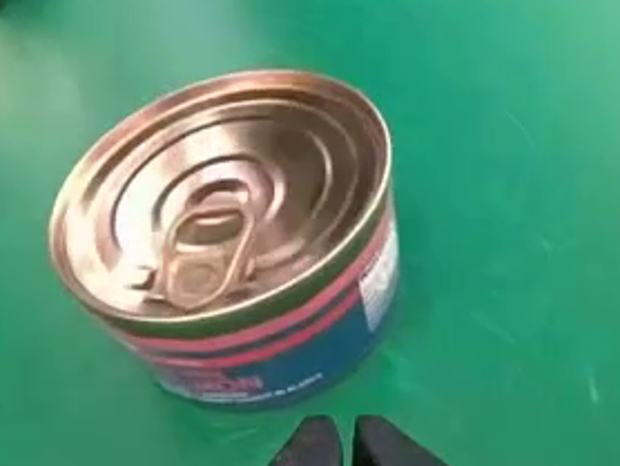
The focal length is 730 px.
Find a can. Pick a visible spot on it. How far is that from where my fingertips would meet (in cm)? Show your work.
Where the fingertips would meet: pixel (357, 453), depth: about 10.9 cm
Can: pixel (230, 235), depth: about 16.5 cm
Ahead = object depth - fingertip depth = 16.5 - 10.9 = 5.6 cm
Right of the fingertips: about -2.3 cm
Down from the fingertips: about -4.0 cm
Straight-line distance = sqrt(ahead^2 + right^2 + down^2) = sqrt(5.6^2 + (-2.3)^2 + (-4.0)^2) = 7.3 cm
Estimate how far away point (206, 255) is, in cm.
16.3
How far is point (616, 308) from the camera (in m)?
0.177
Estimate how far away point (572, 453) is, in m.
0.157
